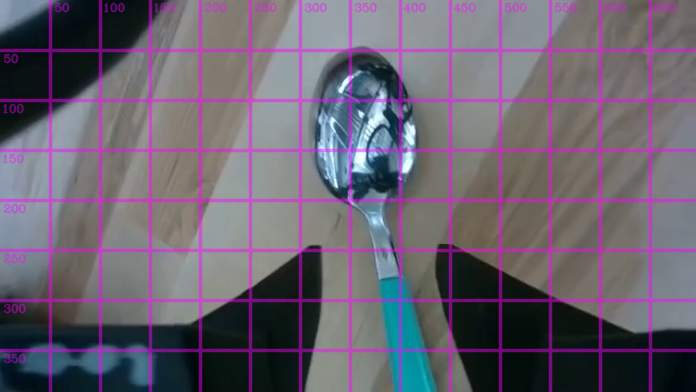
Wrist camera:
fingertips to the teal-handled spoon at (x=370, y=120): Left 0.3 cm, up 4.0 cm, forward 2.7 cm.
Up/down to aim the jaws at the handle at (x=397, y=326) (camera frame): Down.
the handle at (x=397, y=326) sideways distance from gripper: Right 0.6 cm.
